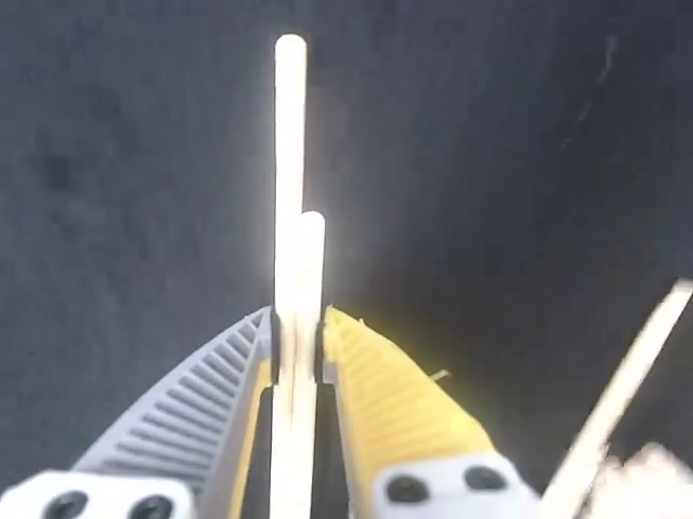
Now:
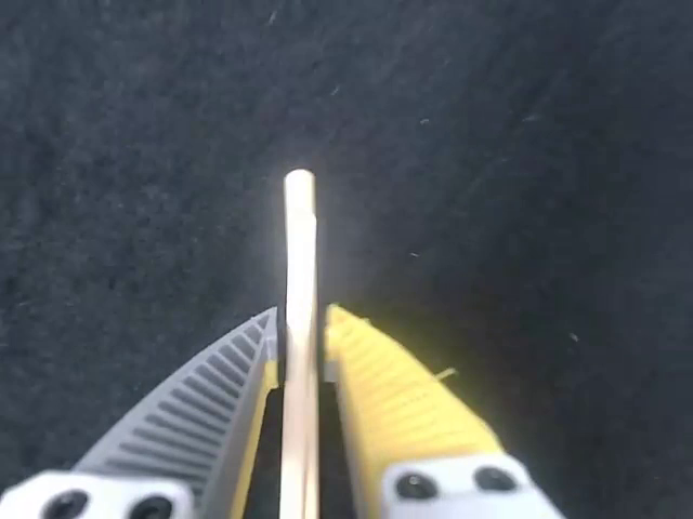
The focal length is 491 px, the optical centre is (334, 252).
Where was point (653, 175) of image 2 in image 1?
out of view
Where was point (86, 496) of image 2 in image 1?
on the gripper
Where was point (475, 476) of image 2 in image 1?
on the gripper
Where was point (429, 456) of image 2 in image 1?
on the gripper
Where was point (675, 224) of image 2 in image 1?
out of view
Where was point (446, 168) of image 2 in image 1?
out of view
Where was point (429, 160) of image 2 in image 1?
out of view
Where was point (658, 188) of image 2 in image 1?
out of view
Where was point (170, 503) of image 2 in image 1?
on the gripper
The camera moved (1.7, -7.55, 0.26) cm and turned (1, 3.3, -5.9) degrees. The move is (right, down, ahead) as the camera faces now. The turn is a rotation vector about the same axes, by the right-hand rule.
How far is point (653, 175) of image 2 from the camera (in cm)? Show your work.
Same point in image 1: out of view, so can't triangulate
Depth ≈ 13.4 cm
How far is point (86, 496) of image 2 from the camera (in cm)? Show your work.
Same point in image 1: it moves with the camera, so can't triangulate
Depth ≈ 7.0 cm
